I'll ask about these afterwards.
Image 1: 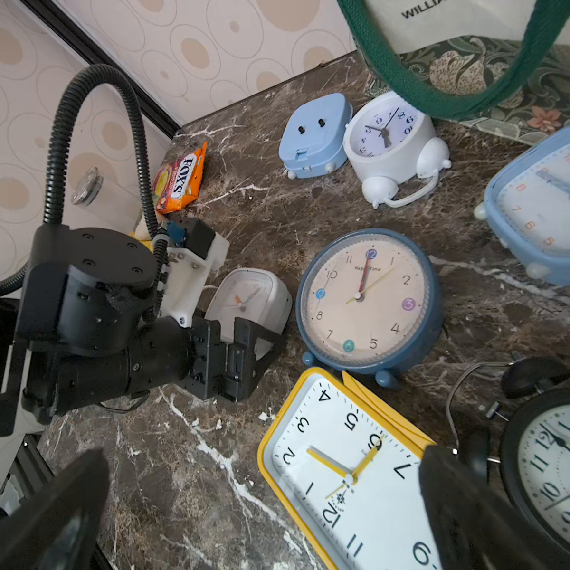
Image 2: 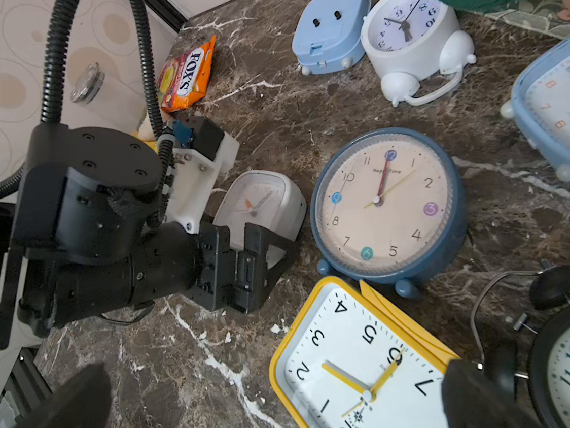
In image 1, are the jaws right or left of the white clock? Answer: left
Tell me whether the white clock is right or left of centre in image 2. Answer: right
